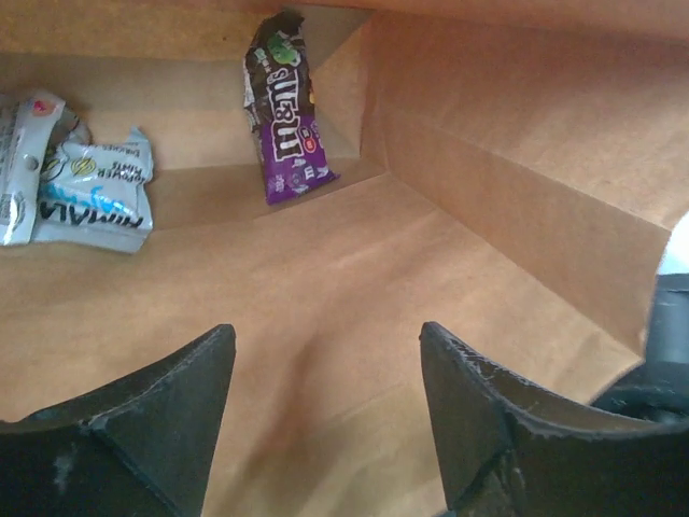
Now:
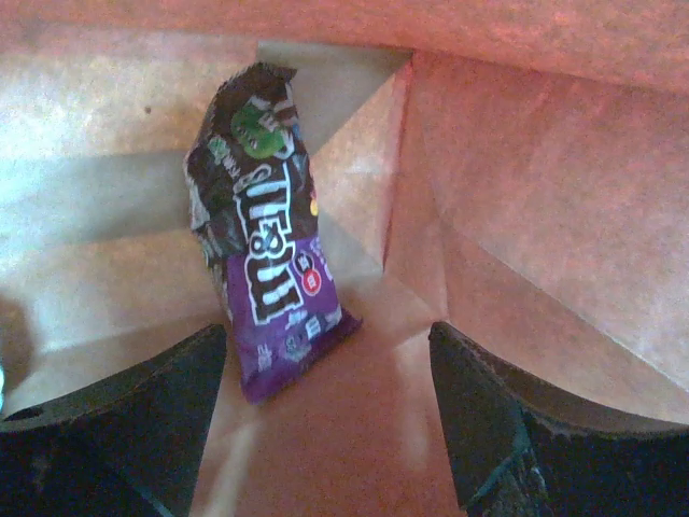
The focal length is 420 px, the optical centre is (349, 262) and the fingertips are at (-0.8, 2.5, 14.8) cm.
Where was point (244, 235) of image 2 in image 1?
[272, 110]
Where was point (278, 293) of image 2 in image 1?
[289, 144]
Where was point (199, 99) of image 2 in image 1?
[250, 34]
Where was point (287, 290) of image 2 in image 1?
[294, 144]
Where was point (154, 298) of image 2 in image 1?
[221, 149]
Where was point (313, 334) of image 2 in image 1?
[309, 177]
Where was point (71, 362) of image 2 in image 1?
[177, 176]
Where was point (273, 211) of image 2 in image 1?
[288, 97]
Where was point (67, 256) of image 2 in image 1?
[177, 117]
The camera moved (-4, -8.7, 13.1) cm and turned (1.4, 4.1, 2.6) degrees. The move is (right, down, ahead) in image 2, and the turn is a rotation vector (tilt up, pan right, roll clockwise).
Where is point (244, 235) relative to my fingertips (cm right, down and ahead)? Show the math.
Same point in image 1: (272, 110)
Lens distortion: small
Without the rotation = (272, 110) rotated by (-1.4, -4.1, -2.6) degrees = (235, 123)
Parallax in y = 123 − 235 = -112 px
Pixels from centre = 123 − 262 = -139 px
Depth = (focal length × move down − pixels from centre × move ahead) / parallax = (420 × (-8.7) − (-139) × 13.1) / (-112) = (-3654 − (-1820.9)) / (-112) = -1833.1 / (-112) = 16.4 cm
Right of the camera = (x − centre x) × depth / focal length = (244 − 349) × 16.4 / 420 = -4.1 cm
Down from the camera = (y − centre y) × depth / focal length = (235 − 262) × 16.4 / 420 = -1.1 cm
From the fingertips = (right, down, depth) − fingertips = (-4.1, -1.1, 16.4) − (-0.8, 2.5, 14.8) = (-3.3, -3.6, 1.6) cm
Between the fingers? no
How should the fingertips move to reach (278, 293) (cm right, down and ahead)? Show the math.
Same point in image 1: (289, 144)
Lens distortion: small
Without the rotation = (289, 144) rotated by (-1.4, -4.1, -2.6) degrees = (253, 157)
Parallax in y = 157 − 293 = -136 px
Pixels from centre = 157 − 262 = -105 px
Depth = (focal length × move down − pixels from centre × move ahead) / parallax = (420 × (-8.7) − (-105) × 13.1) / (-136) = (-3654 − (-1375.5)) / (-136) = -2278.5 / (-136) = 16.8 cm
Right of the camera = (x − centre x) × depth / focal length = (278 − 349) × 16.8 / 420 = -2.8 cm
Down from the camera = (y − centre y) × depth / focal length = (293 − 262) × 16.8 / 420 = 1.2 cm
From the fingertips = (right, down, depth) − fingertips = (-2.8, 1.2, 16.8) − (-0.8, 2.5, 14.8) = (-2.0, -1.3, 2.0) cm
Between the fingers? no
